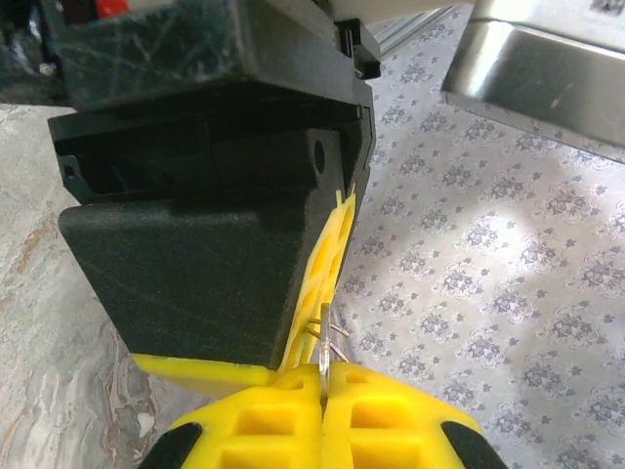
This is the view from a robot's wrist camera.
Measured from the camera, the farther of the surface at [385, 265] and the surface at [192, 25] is the surface at [385, 265].
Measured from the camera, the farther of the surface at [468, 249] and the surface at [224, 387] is the surface at [468, 249].
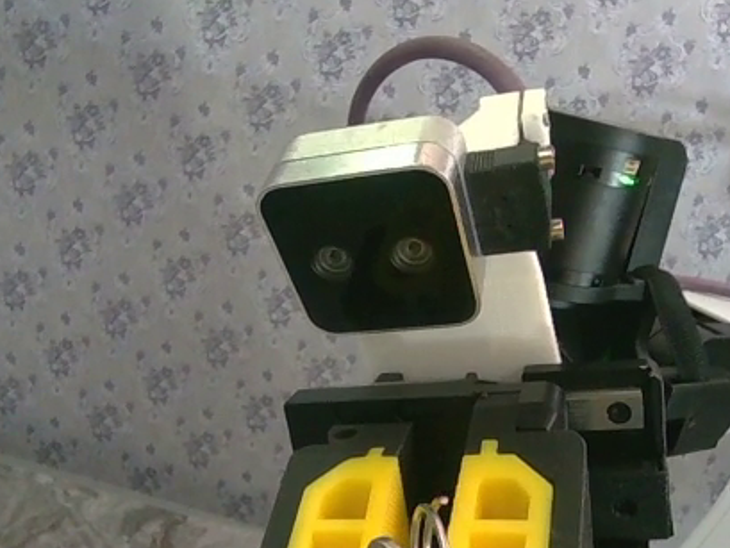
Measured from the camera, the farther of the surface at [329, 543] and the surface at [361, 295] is the surface at [361, 295].
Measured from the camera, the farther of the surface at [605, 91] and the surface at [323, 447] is the surface at [605, 91].
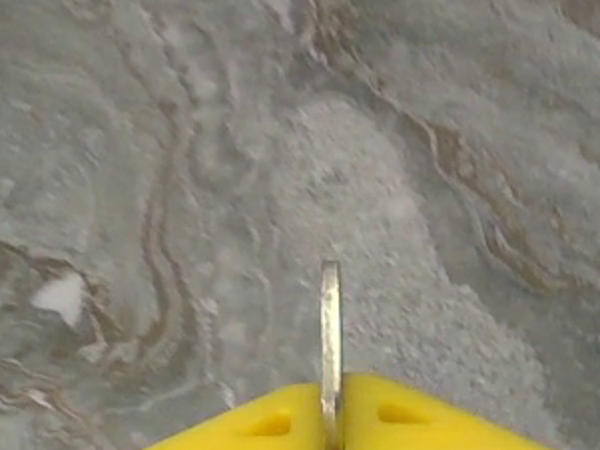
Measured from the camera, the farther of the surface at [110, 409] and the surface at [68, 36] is the surface at [68, 36].
